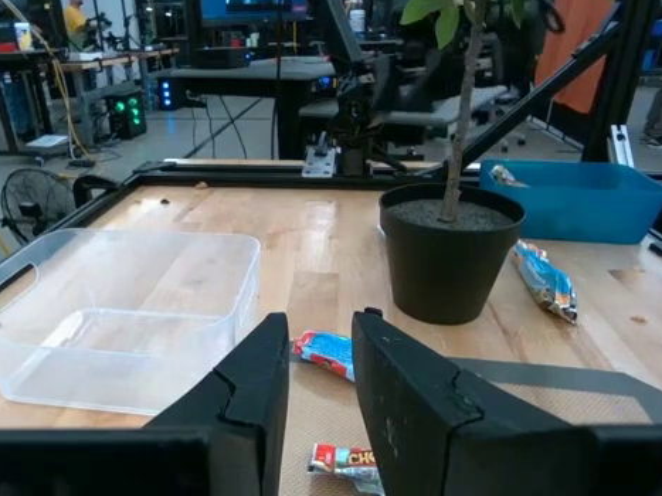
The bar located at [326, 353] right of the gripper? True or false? true
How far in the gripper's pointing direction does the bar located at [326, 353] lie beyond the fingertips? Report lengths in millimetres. 212
